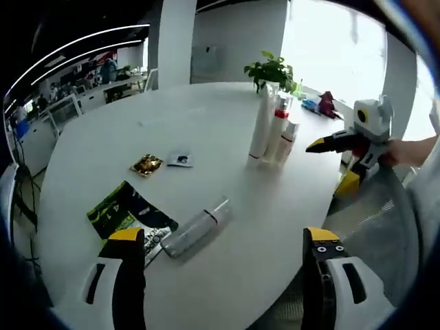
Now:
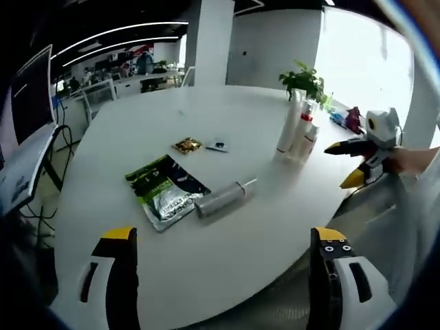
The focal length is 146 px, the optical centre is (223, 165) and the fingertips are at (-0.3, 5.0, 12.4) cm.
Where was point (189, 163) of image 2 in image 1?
[150, 188]
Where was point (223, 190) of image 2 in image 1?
[191, 223]
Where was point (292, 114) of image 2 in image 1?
[264, 112]
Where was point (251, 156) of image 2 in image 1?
[221, 168]
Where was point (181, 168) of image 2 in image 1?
[142, 197]
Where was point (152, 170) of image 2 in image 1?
[112, 203]
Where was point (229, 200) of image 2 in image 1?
[200, 233]
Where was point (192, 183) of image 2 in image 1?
[156, 216]
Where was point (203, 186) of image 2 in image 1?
[168, 218]
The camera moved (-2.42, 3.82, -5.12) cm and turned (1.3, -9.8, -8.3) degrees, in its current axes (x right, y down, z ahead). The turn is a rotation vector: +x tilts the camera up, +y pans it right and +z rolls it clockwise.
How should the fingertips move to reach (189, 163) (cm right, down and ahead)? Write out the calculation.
Same point in image 1: (150, 188)
Lens distortion: too large to triangulate
Estimated depth ≈ 32.5 cm
Right of the camera = (x − centre x) × depth ÷ focal length = (189 − 223) × 32.5 ÷ 146 = -7.6 cm
Down from the camera = (y − centre y) × depth ÷ focal length = (163 − 165) × 32.5 ÷ 146 = -0.4 cm
From the fingertips = (right, down, depth) − fingertips = (-7.6, -0.4, 32.5) − (-0.3, 5.0, 12.4) = (-7.3, -5.4, 20.1) cm
Is that point where the fingertips would close? no
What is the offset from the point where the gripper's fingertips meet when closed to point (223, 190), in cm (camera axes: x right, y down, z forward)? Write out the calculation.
Same point in image 1: (191, 223)
Lens distortion: too large to triangulate
Estimated depth ≈ 23.9 cm
Right of the camera = (x − centre x) × depth ÷ focal length = (223 − 223) × 23.9 ÷ 146 = 0.0 cm
Down from the camera = (y − centre y) × depth ÷ focal length = (190 − 165) × 23.9 ÷ 146 = 4.1 cm
From the fingertips = (right, down, depth) − fingertips = (0.0, 4.1, 23.9) − (-0.3, 5.0, 12.4) = (0.3, -0.9, 11.5) cm
Is that point where the fingertips would close? no
